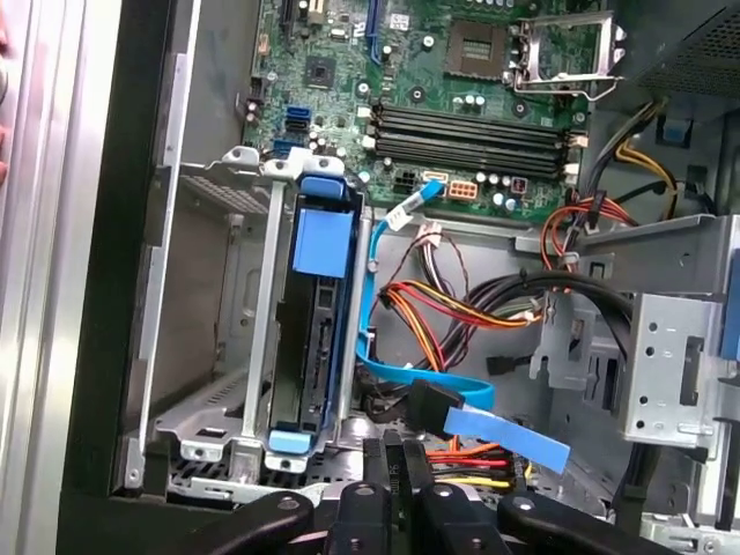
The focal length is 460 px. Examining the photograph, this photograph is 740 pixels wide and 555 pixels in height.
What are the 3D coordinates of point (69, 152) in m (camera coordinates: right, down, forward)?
(-0.230, -0.101, 0.347)

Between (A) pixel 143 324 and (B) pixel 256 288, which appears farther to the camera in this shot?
(B) pixel 256 288

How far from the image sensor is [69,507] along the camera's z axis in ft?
0.566

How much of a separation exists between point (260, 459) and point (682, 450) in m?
0.182

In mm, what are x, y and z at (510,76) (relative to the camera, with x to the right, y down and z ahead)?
(102, -150, 331)

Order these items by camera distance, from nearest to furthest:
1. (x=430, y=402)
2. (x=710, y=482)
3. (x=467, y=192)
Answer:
(x=430, y=402) → (x=710, y=482) → (x=467, y=192)

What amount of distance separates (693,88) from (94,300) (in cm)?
36.6

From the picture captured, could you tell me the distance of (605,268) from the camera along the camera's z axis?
0.925 feet

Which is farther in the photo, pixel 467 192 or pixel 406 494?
pixel 467 192

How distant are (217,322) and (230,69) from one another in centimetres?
17.3

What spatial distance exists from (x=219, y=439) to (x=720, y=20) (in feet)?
1.029

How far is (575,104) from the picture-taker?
1.084 feet

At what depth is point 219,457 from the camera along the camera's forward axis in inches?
7.40

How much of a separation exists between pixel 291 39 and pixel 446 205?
165 mm

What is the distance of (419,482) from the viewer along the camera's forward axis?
121 millimetres

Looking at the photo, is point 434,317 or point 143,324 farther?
point 434,317

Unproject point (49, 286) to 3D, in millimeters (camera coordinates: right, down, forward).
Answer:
(-246, 2, 346)

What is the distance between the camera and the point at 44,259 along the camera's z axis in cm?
34.6

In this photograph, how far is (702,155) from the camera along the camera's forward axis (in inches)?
13.48

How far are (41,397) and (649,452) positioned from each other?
0.404 metres

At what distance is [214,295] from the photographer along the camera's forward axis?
0.322 meters

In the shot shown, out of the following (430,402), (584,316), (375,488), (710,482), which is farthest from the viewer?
(584,316)

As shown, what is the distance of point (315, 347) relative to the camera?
19.4cm
